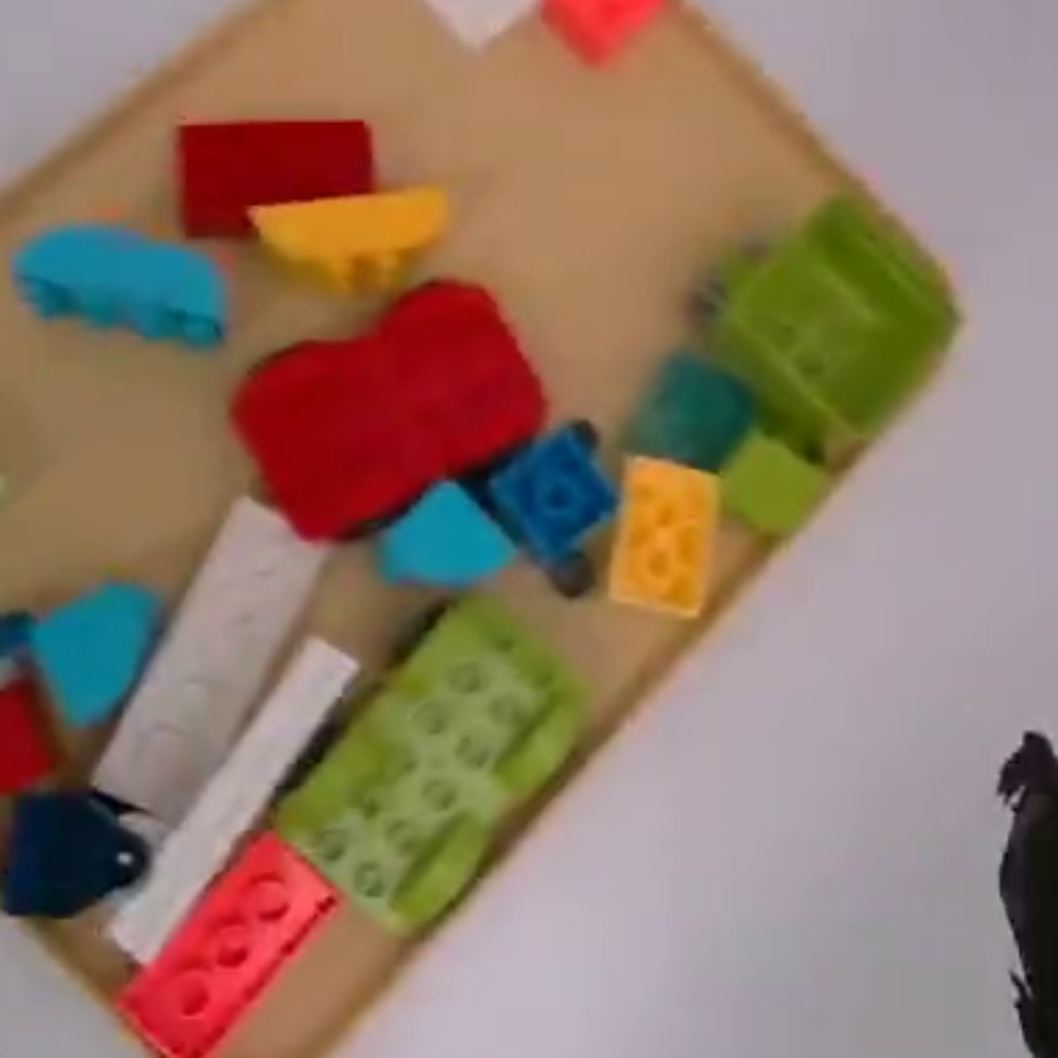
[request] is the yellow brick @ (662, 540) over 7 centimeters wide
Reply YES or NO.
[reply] NO
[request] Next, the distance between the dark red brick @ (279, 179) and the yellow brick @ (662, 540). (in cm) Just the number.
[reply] 17.2
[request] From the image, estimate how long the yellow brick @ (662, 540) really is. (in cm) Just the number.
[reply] 4.9
